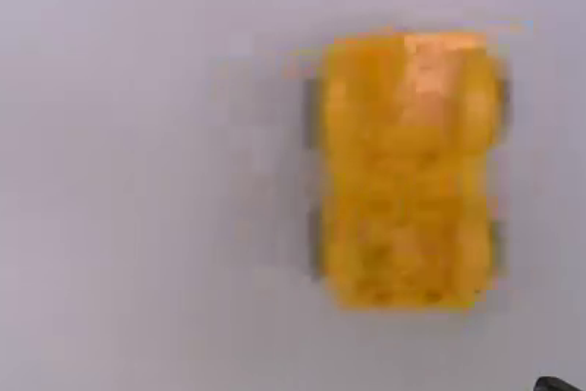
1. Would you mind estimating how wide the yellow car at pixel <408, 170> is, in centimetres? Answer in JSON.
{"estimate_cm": 5.1}
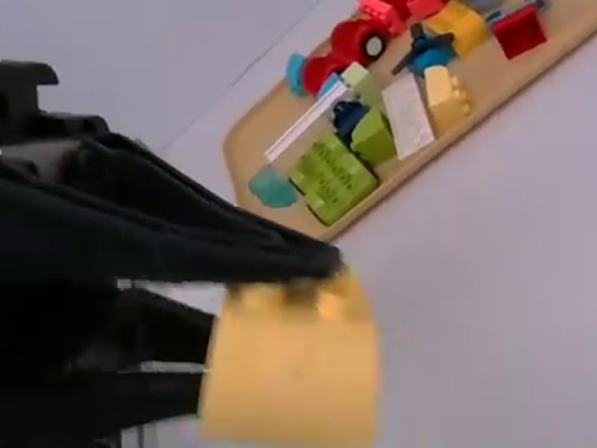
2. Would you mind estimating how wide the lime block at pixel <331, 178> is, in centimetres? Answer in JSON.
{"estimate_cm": 5.8}
